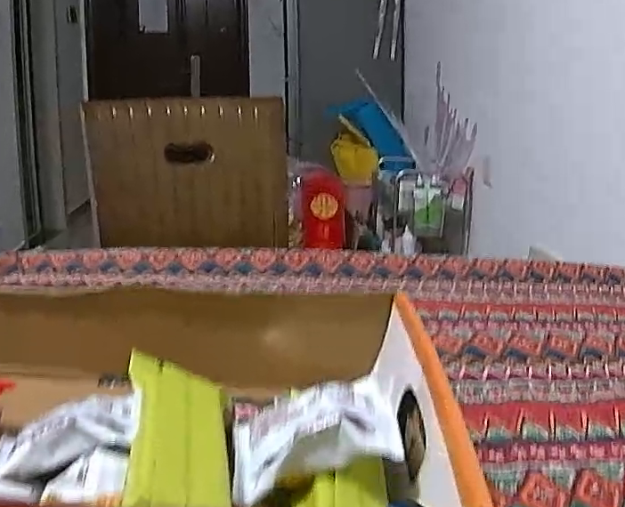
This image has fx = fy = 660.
farther of the spot at (74, 64) and the spot at (317, 100) ... the spot at (74, 64)
sensor-to-spot at (326, 61) distance ... 3.07 metres
distance camera to the spot at (123, 227) ... 1.21 metres
depth of the spot at (321, 133) ... 3.14 metres
